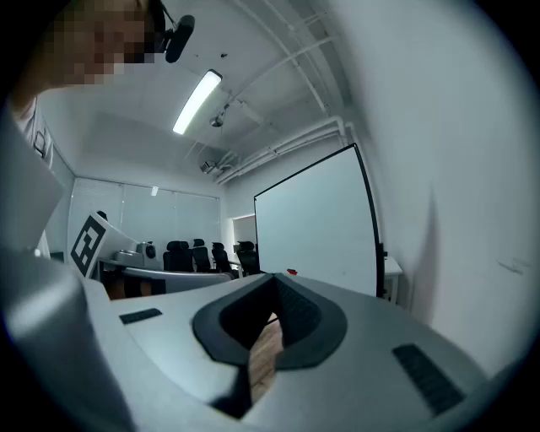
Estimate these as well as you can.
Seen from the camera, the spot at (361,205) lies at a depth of 0.59 m.
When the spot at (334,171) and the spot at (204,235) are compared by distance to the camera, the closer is the spot at (334,171).
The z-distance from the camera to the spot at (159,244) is 2.05 m.
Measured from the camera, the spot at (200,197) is 2.92 m away.
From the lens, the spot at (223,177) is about 3.06 m away.
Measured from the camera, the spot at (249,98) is 1.74 m away.
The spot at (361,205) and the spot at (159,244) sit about 3.23 m from each other.
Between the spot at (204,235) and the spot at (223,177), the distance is 1.53 m.
